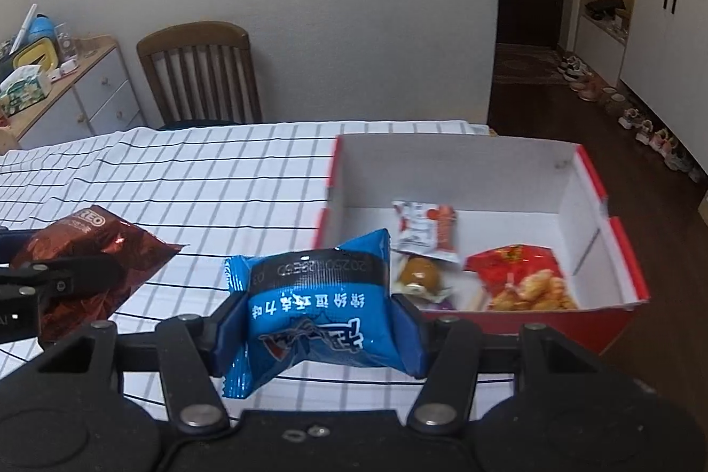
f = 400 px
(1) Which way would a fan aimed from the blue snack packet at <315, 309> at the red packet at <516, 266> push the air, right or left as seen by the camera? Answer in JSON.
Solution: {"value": "right"}
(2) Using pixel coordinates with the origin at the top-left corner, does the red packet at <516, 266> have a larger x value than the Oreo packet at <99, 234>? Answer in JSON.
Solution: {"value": "yes"}
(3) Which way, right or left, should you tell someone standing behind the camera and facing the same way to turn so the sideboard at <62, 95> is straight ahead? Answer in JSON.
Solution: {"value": "left"}
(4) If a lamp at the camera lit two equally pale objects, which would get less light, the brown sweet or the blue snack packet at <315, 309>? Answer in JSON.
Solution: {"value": "the brown sweet"}
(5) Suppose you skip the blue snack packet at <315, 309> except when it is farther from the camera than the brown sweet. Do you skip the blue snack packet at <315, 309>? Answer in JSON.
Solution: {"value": "yes"}
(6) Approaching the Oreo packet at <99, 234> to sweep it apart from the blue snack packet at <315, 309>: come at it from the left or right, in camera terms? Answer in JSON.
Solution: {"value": "right"}
